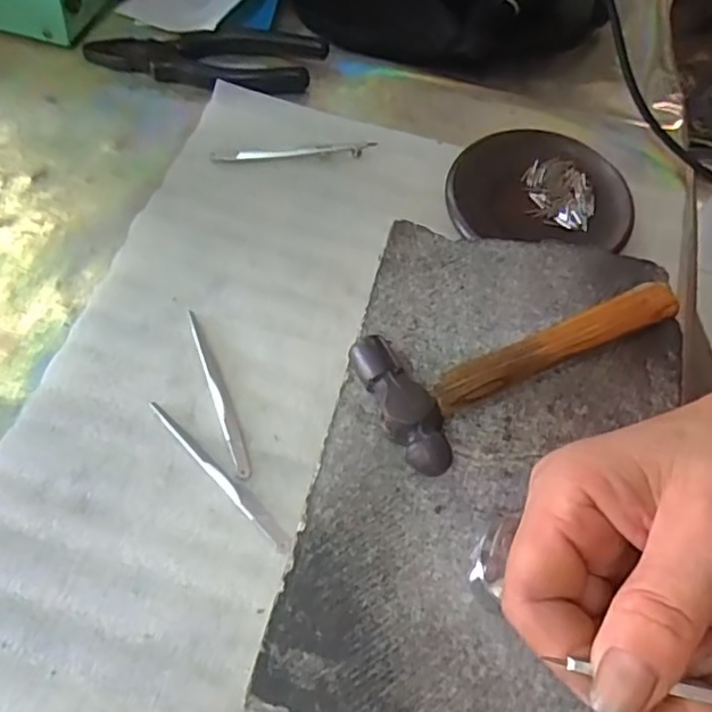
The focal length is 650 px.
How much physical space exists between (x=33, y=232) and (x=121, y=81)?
139 mm

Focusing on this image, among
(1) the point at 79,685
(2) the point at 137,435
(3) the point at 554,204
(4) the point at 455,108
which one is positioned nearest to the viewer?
(1) the point at 79,685

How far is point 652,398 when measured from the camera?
0.967ft

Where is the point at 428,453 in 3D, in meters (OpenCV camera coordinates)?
(0.029, 0.039, 0.258)

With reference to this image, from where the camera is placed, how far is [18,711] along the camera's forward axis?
26.8cm

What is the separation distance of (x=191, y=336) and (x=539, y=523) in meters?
0.229

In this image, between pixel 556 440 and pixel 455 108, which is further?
pixel 455 108

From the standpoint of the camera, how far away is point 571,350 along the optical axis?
0.290m

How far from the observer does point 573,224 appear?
16.02 inches

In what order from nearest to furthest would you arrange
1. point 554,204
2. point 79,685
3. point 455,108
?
point 79,685 → point 554,204 → point 455,108

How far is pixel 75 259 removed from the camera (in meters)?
0.384

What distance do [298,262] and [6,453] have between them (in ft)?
0.609

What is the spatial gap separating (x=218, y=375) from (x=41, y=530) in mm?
112

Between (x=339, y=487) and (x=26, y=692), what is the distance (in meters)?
0.157

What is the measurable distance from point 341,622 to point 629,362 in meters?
0.176

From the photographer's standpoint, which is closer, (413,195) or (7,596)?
(7,596)

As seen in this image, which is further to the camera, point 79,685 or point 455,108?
point 455,108

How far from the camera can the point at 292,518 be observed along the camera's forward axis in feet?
1.021

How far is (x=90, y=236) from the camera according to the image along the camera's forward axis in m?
0.392

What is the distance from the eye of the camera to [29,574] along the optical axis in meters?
0.294

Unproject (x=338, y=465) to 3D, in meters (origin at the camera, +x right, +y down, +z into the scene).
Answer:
(-0.007, 0.046, 0.270)

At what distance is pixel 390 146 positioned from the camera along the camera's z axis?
43.8cm

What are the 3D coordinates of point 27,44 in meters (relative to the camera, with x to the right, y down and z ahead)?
(-0.238, -0.226, 0.471)
